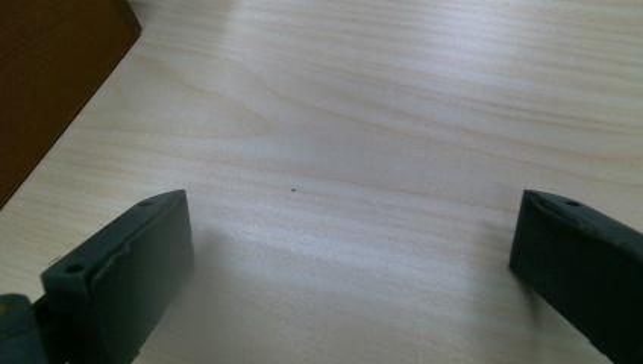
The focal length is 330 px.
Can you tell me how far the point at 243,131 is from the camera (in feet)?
0.389

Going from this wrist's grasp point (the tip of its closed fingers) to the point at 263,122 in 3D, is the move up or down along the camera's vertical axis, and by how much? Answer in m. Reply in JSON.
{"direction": "up", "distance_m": 0.028}

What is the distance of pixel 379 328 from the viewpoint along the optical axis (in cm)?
9.0

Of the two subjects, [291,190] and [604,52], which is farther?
[604,52]

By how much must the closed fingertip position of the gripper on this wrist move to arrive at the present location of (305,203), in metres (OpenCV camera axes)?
(-0.014, 0.001, -0.006)

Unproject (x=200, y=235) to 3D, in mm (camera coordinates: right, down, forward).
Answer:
(-37, 17, 101)

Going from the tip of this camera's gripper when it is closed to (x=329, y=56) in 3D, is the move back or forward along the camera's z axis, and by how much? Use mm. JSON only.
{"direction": "forward", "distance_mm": 23}

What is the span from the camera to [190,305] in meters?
0.092

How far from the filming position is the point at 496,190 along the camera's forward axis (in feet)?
0.352

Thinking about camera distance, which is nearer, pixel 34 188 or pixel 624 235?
pixel 624 235

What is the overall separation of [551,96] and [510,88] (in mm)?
15

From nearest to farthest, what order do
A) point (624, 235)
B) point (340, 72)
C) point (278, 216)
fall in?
point (624, 235), point (278, 216), point (340, 72)

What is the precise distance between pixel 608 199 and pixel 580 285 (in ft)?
0.191

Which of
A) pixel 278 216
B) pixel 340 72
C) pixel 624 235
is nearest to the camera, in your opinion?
pixel 624 235

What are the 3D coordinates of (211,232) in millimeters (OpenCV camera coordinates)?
(-34, 16, 102)

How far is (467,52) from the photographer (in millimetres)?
136

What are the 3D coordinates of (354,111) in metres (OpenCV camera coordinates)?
(0.012, -0.026, 0.123)

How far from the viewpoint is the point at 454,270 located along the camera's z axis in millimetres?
96

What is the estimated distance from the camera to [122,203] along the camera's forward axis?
0.348 ft

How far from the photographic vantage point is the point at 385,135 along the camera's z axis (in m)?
0.118

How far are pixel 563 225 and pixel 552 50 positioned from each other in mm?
104

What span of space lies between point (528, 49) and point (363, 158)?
0.295 feet

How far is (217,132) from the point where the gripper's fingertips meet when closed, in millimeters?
52

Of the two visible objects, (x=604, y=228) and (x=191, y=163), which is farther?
(x=191, y=163)

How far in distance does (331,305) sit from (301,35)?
4.30 inches

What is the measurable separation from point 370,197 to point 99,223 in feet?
0.283

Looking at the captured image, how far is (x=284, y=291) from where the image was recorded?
94 mm
